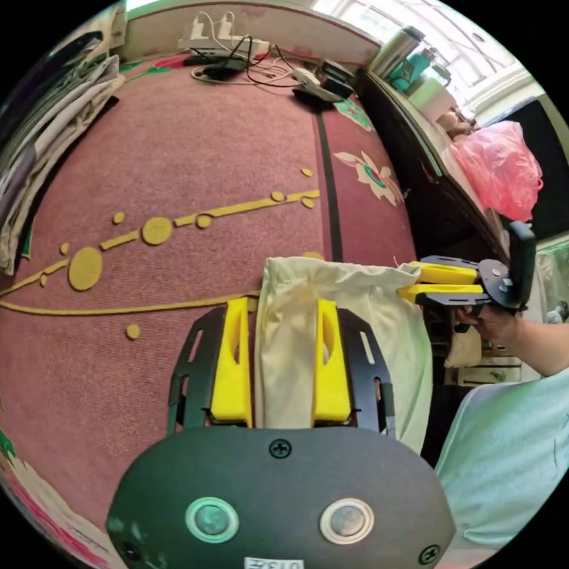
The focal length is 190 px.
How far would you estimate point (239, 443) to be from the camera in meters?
0.042

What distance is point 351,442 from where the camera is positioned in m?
0.042

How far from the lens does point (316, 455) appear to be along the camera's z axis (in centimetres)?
3.9

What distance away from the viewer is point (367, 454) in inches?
1.50

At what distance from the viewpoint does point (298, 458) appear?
3.9 cm

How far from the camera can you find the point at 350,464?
3.6 centimetres

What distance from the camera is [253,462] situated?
0.037 m

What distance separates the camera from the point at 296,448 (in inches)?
1.63

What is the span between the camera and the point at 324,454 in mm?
40
